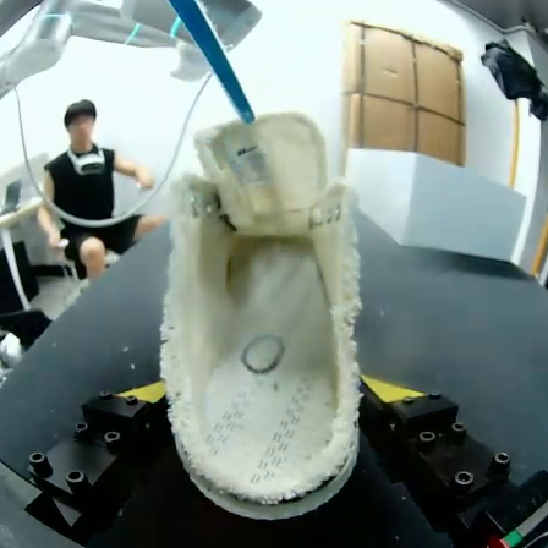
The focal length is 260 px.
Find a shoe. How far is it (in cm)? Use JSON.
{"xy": [266, 332], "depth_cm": 15.5}
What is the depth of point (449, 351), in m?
0.158
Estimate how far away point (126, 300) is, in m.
0.203
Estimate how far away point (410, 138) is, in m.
1.147
